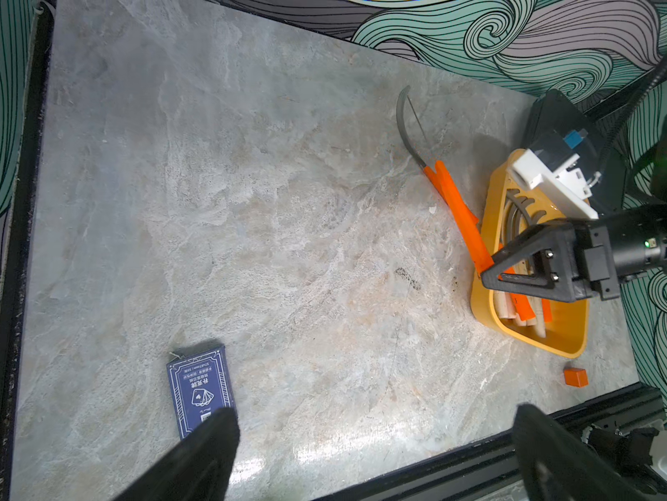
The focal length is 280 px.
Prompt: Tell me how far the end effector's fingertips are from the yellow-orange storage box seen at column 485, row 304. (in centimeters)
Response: Around 42.9 centimeters, I'd say.

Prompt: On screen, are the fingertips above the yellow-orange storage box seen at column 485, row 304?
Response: No.

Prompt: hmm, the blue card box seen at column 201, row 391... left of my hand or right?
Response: That's left.

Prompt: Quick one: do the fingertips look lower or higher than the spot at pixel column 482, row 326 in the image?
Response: In the image, the fingertips appear lower than the spot at pixel column 482, row 326.

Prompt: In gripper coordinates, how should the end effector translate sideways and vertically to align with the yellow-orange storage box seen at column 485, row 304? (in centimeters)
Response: You'd move 19.0 centimeters right and 19.8 centimeters down.

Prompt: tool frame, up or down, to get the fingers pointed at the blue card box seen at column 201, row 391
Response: Move down.

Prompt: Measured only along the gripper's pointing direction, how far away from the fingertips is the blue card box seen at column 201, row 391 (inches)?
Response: 6.7 inches.

